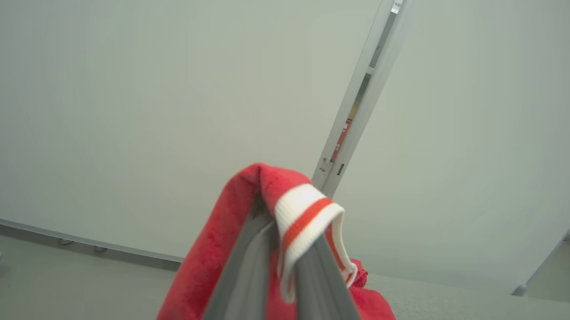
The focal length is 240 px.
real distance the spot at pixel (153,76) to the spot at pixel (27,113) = 12.7 inches
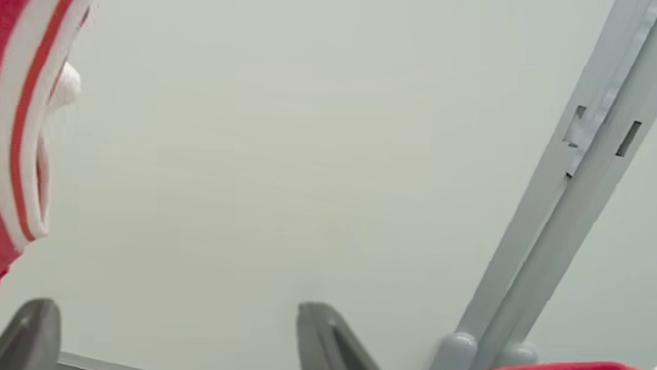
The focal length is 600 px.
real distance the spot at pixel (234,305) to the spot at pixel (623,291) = 16.4 inches
